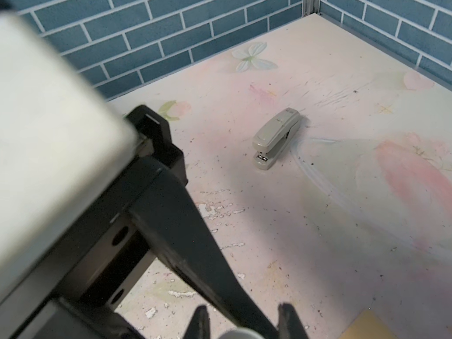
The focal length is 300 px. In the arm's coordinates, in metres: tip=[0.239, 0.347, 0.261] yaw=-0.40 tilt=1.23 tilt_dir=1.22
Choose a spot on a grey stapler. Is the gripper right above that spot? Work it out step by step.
Grey stapler: pixel (278, 138)
Spot straight below the gripper: (239, 327)
Error right in the picture: about 0.037 m
Error up in the picture: about 0.286 m
Picture right, in the arm's axes = (cos(yaw), sin(yaw)) = (cos(-0.40), sin(-0.40)) = (0.921, -0.389)
Picture up, in the arm's axes = (-sin(yaw), cos(yaw)) = (0.389, 0.921)
Move = error right * picture right + error up * picture up = 0.037 * (0.921, -0.389) + 0.286 * (0.389, 0.921) = (0.145, 0.249) m
Goal = tip + move = (0.239, 0.347) + (0.145, 0.249) = (0.384, 0.596) m
Distance to move = sqrt(0.145^2 + 0.249^2) = 0.288 m
Lined up (within 0.02 m)? 0.288 >= 0.02, so no
